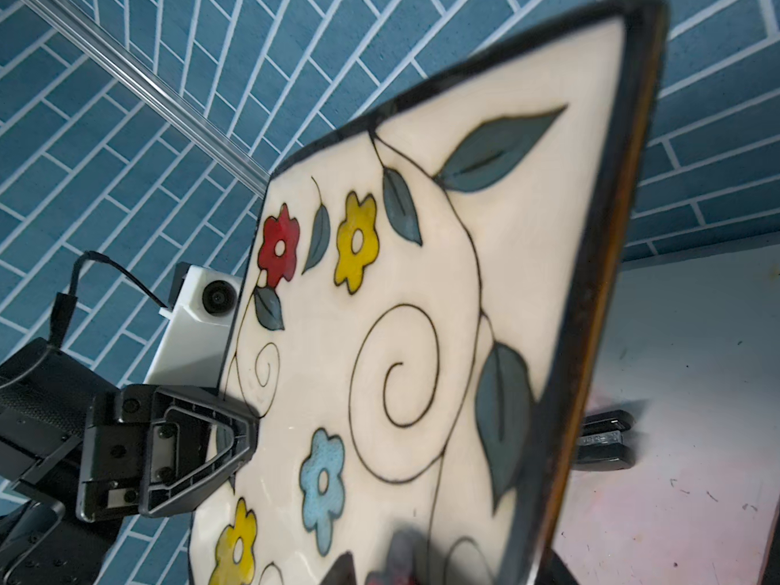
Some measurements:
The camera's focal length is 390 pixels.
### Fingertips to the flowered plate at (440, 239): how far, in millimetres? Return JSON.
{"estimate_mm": 75}

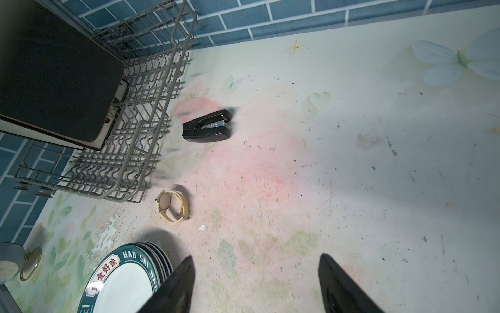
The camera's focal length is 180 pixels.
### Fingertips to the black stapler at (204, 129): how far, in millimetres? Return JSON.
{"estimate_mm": 286}

